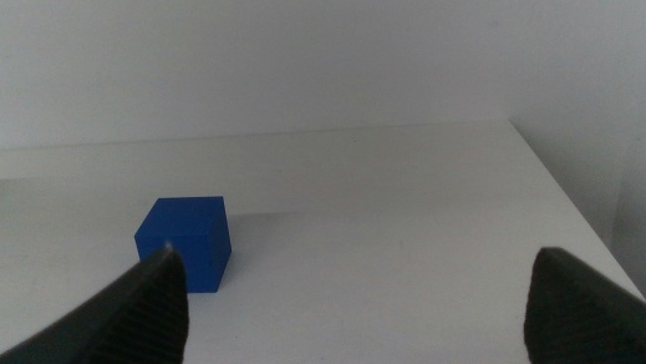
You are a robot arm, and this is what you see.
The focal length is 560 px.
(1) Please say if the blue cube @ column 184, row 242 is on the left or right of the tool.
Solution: left
